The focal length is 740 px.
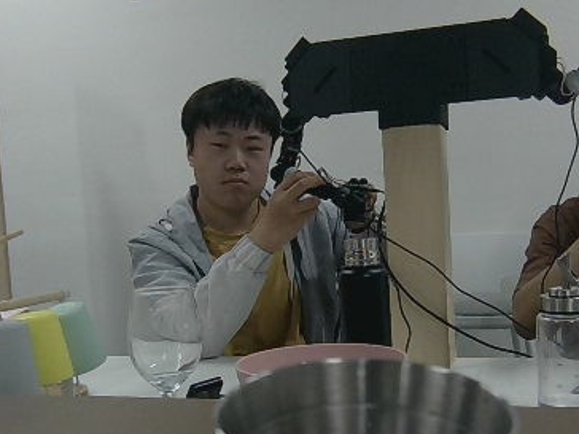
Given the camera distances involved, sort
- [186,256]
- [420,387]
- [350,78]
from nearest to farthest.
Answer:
[420,387] → [350,78] → [186,256]

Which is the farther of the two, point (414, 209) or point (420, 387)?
point (414, 209)

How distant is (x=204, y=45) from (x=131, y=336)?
6.894 feet

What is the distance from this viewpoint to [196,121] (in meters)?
1.396

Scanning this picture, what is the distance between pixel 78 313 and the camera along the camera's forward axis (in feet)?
3.127

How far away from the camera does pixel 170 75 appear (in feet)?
9.045

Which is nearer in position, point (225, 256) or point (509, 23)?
point (509, 23)

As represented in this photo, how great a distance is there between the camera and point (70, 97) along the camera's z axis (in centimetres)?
288.0

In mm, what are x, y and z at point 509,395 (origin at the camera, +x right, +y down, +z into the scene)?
(303, 245, 1000)

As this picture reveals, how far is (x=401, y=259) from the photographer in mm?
1199

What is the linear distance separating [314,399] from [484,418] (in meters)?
0.043

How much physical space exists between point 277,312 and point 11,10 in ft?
6.610

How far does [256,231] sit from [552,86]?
571 mm

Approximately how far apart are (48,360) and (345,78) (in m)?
0.652

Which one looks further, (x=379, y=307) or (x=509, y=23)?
(x=509, y=23)

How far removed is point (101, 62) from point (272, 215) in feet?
5.621

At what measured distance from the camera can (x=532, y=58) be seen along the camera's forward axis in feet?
3.712

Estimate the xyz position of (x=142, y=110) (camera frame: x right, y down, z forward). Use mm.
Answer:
(-546, -394, 2794)

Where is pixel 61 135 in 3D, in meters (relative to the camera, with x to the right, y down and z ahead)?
(-0.878, -0.310, 2.895)

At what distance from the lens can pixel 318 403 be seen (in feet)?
0.621

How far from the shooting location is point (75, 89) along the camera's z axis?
2.873m

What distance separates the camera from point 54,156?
290.7 centimetres

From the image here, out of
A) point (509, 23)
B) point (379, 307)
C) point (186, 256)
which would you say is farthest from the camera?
point (186, 256)
